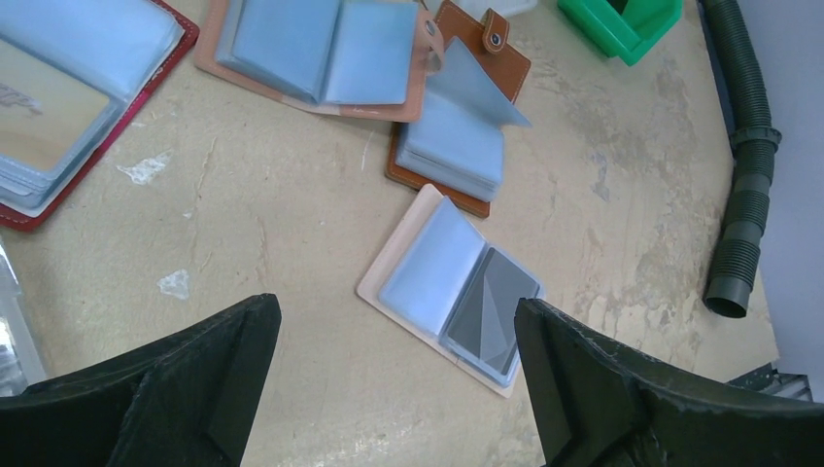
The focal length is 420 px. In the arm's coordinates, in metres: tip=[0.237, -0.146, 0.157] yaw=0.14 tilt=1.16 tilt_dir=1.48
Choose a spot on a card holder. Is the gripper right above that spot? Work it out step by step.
Card holder: pixel (441, 282)
Spot straight below the gripper: (294, 324)
Error right in the image ≈ 0.108 m
Error up in the image ≈ 0.035 m
Image right, in the arm's axes = (cos(yaw), sin(yaw)) = (cos(0.14), sin(0.14)) = (0.990, 0.140)
Image up, in the arm's axes = (-sin(yaw), cos(yaw)) = (-0.140, 0.990)
Move = error right × image right + error up × image up = 0.108 × (0.990, 0.140) + 0.035 × (-0.140, 0.990) = (0.102, 0.050) m
Goal = tip + move = (0.237, -0.146) + (0.102, 0.050) = (0.339, -0.096) m
Length of the move = √(0.102² + 0.050²) = 0.114 m
Lined up (within 0.02 m)? 0.114 ≥ 0.02, so no
